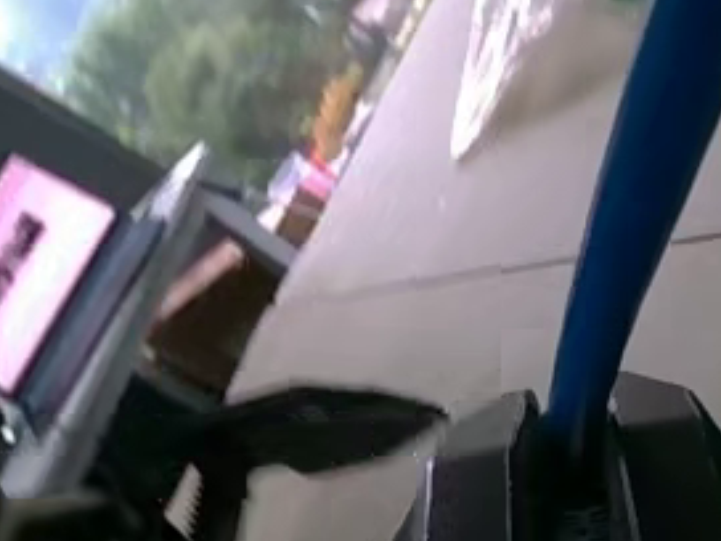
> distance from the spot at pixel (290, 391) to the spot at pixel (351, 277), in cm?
40.7 centimetres
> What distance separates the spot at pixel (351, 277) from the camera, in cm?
69.5 centimetres
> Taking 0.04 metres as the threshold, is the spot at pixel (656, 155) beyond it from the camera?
yes
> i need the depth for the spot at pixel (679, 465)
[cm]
7.6 centimetres
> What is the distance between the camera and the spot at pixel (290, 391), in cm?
28.9 centimetres
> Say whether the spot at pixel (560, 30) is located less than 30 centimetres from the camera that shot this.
no
